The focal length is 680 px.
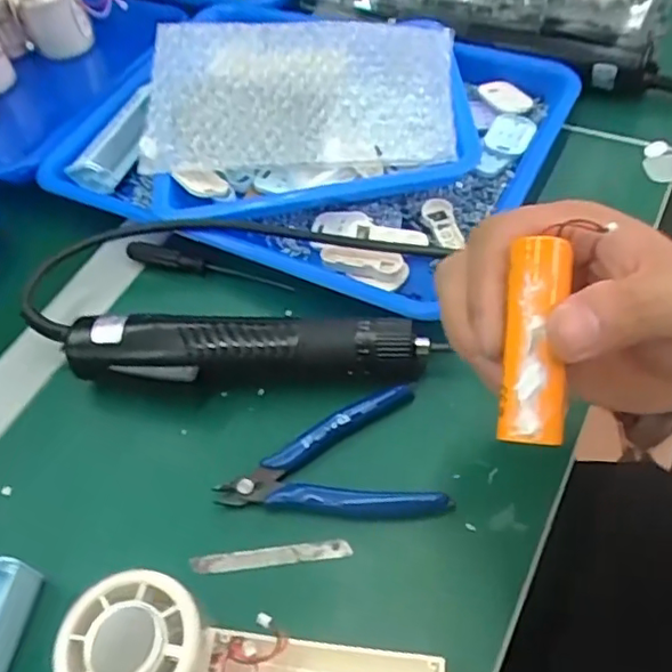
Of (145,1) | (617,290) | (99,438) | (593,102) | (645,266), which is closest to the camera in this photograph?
(617,290)

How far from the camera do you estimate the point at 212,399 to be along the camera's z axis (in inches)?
15.53

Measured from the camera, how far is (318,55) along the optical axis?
0.482 m

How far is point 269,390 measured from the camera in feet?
1.277

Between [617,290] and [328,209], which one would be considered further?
[328,209]

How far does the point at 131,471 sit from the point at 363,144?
0.836 feet

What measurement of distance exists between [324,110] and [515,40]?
16.6 cm

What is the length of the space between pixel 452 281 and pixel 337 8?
44.8cm

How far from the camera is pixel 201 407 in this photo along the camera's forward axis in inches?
15.49

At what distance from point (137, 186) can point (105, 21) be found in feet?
0.777

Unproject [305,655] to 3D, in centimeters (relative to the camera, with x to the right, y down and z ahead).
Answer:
(-1.2, 13.0, 27.4)

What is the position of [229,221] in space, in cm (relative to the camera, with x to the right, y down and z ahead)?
(-6.8, -7.3, 43.5)

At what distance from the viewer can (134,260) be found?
466 mm

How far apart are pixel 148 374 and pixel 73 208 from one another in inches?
6.65

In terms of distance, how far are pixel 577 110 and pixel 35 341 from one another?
0.393 meters

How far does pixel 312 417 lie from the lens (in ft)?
1.241

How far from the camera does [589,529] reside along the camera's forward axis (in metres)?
0.547

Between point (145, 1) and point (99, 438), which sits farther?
point (145, 1)

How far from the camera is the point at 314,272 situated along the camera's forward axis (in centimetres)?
41.1

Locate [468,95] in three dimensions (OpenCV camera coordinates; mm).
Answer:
(98, -179, 503)

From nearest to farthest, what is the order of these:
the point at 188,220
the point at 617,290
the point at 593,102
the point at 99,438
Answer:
the point at 617,290
the point at 99,438
the point at 188,220
the point at 593,102

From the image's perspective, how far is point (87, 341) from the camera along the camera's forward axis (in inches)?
15.03

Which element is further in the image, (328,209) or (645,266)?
(328,209)
